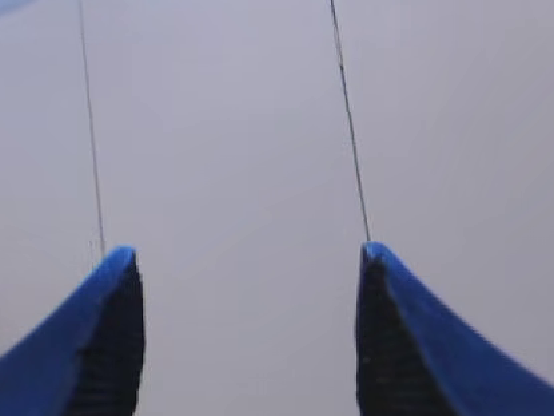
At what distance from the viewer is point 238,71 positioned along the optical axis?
674 millimetres

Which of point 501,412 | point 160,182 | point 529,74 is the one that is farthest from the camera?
point 160,182

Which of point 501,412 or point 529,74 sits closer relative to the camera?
point 501,412

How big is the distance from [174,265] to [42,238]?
223 millimetres

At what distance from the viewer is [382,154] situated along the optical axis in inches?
23.58

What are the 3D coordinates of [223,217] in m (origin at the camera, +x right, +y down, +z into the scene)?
(-0.056, 0.010, 0.691)

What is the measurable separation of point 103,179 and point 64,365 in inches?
28.46

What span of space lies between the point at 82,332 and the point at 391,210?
526mm

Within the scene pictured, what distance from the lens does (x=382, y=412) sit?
0.342 ft

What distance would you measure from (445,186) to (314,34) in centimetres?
19.3

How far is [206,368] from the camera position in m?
0.71

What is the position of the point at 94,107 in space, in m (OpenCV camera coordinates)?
(-0.222, -0.121, 0.782)

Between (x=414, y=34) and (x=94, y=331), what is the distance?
0.54m

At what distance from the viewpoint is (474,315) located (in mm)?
565

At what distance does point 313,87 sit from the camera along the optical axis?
63.1cm

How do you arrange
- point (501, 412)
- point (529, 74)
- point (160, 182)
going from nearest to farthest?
point (501, 412) < point (529, 74) < point (160, 182)

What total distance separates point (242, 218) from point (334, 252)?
0.11 meters

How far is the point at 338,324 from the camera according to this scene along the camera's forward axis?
62.8 cm

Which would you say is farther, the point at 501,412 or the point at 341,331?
the point at 341,331

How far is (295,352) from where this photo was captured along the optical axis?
2.142 feet

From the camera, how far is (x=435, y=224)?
57.8cm

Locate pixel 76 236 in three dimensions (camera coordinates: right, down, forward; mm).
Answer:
(-247, 35, 807)
